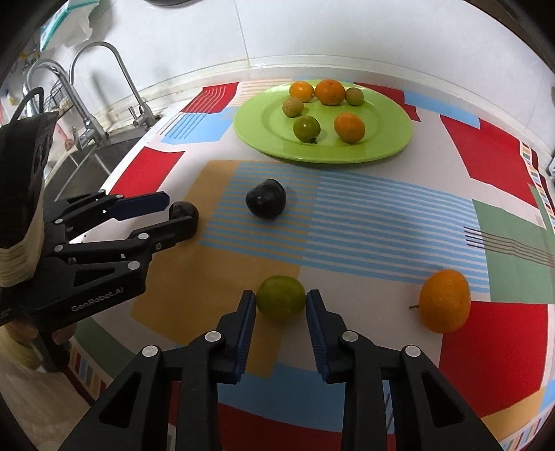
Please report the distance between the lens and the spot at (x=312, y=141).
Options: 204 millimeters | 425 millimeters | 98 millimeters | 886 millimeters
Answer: 204 millimeters
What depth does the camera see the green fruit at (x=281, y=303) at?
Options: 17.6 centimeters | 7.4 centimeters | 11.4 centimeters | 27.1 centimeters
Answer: 11.4 centimeters
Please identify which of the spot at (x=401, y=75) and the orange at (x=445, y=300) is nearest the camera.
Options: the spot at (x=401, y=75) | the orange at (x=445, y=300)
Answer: the orange at (x=445, y=300)
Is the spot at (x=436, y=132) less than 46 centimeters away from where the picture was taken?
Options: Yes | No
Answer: Yes
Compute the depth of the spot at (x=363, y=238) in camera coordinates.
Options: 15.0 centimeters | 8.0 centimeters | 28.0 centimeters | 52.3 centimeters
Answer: 15.0 centimeters
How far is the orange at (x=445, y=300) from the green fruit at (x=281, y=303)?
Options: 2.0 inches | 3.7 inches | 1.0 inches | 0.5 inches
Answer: 3.7 inches
